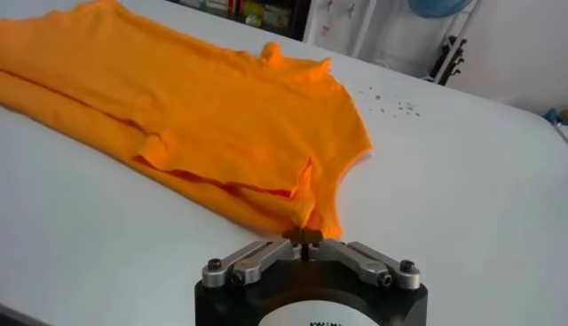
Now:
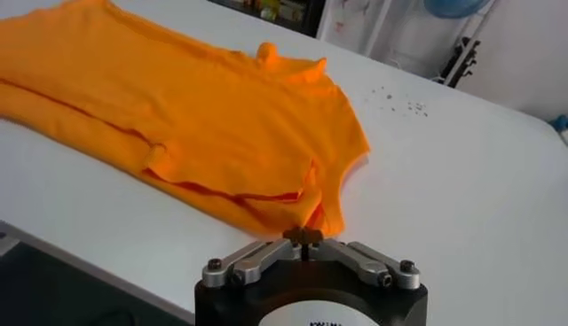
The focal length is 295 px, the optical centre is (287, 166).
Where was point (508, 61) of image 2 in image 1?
[495, 58]
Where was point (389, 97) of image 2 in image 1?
[377, 97]
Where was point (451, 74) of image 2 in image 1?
[439, 73]
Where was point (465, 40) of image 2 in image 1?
[452, 39]
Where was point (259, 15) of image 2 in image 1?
[244, 22]
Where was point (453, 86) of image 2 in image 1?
[444, 84]
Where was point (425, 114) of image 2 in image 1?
[417, 114]
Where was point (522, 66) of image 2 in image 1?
[509, 63]
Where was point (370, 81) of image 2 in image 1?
[358, 81]
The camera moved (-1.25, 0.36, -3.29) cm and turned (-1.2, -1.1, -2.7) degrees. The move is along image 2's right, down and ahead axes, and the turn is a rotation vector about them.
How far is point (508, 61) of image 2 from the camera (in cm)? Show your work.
In image 1: (495, 58)
Lens distortion: small
With the camera's turn undone = (495, 58) rotated by (1.2, 1.1, 2.7) degrees = (510, 60)
Shift in x = 510 − 508 = 2 px, too small to triangulate
Depth ≈ 166.2 cm
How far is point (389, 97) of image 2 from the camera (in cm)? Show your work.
In image 1: (377, 97)
Lens distortion: small
With the camera's turn undone = (377, 97) rotated by (1.2, 1.1, 2.7) degrees = (387, 95)
Shift in x = 387 − 389 = -2 px, too small to triangulate
Depth ≈ 53.1 cm
